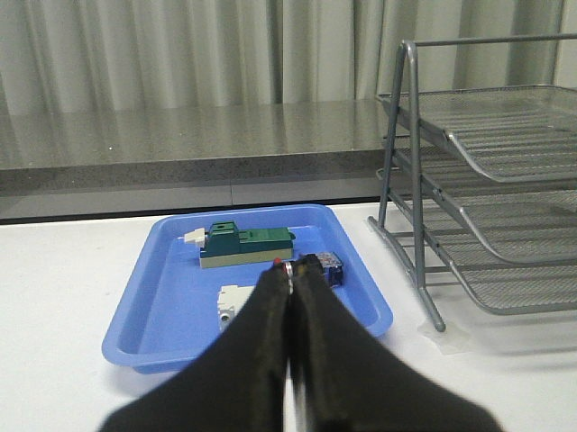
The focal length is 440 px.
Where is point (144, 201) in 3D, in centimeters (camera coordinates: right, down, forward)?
(-24.5, 0.9, 75.2)

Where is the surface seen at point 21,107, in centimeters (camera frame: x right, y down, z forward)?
(-75.5, -25.0, 125.7)

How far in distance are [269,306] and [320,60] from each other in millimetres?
1246

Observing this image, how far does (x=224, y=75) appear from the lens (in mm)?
1270

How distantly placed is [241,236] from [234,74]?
0.83 metres

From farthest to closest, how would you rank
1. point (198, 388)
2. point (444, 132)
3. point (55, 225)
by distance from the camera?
point (55, 225) → point (444, 132) → point (198, 388)

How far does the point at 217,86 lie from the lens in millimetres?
1278

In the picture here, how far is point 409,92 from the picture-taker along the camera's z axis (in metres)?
0.46

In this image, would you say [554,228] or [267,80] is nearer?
[554,228]

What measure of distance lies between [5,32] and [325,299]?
4.635 ft

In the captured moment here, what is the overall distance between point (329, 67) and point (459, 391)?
1058mm

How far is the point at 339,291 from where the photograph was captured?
0.50 metres

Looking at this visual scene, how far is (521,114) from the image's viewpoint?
61.4cm

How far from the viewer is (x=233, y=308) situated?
1.372 ft

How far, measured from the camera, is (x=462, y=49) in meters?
1.30

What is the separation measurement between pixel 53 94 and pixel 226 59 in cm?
51.3

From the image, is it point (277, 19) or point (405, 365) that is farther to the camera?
point (277, 19)

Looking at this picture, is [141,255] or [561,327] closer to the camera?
[561,327]

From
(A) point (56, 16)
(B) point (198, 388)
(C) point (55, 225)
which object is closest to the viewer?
(B) point (198, 388)

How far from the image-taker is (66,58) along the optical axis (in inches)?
48.51

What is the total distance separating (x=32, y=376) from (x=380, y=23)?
1.17 m

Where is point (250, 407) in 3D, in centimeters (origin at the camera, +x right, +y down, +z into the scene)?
(-0.5, 3.0, 6.2)

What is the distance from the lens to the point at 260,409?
0.06m
